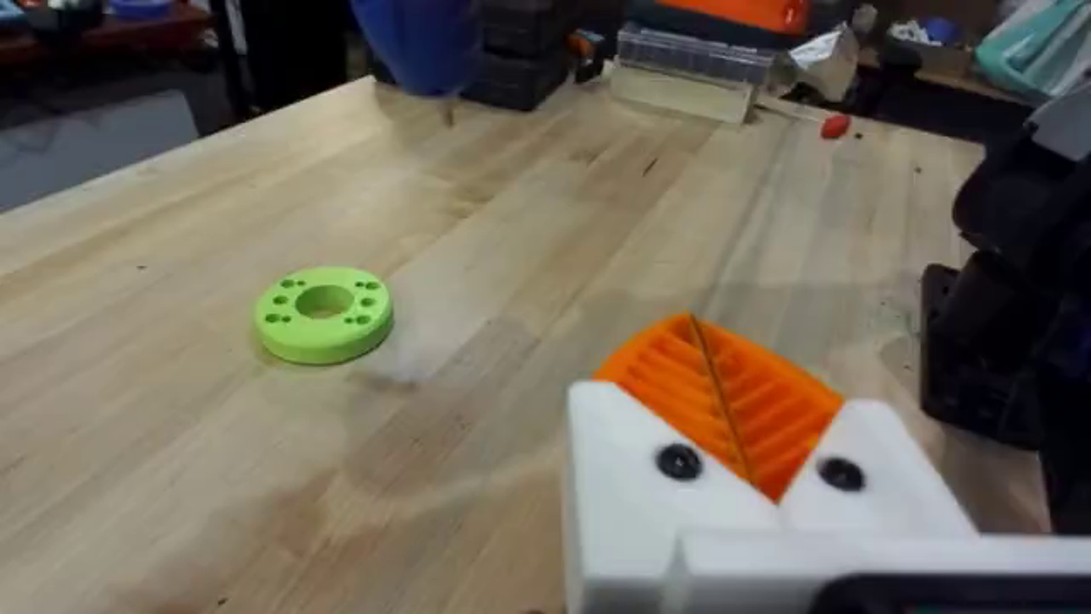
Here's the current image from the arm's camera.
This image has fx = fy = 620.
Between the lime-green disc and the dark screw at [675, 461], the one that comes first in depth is the dark screw.
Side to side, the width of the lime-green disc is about nine centimetres.
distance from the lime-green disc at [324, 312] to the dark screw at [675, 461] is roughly thirty-seven centimetres
